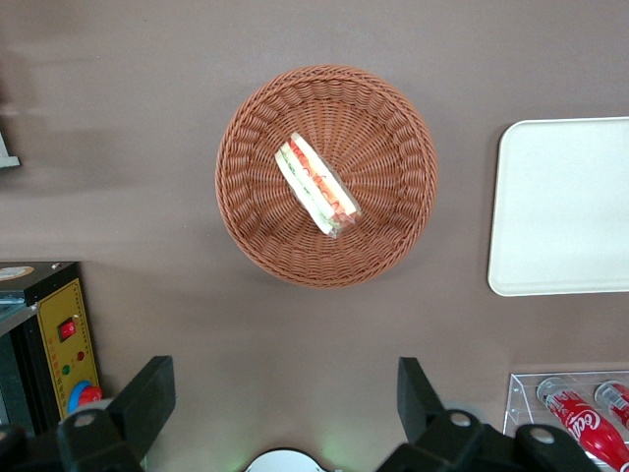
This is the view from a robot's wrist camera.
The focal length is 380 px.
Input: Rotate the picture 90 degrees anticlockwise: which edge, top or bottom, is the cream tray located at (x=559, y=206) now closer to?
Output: top
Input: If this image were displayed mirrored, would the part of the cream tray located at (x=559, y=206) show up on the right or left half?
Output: left
